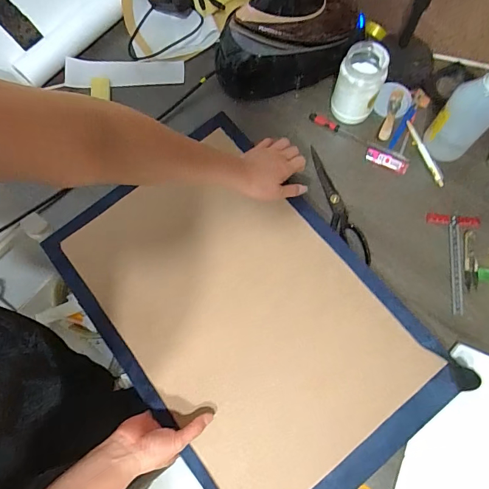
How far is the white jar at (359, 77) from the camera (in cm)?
66.2
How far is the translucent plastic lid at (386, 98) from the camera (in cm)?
71.1
